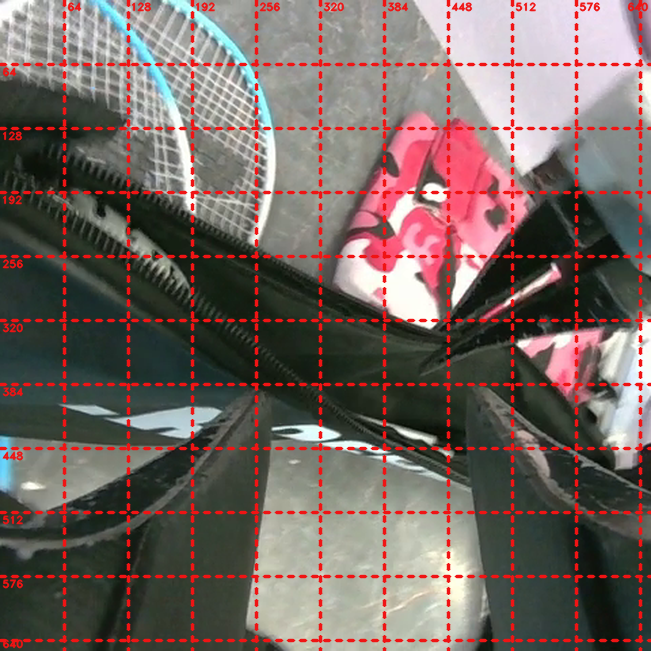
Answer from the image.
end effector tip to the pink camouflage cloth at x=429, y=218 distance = 39.3 cm.
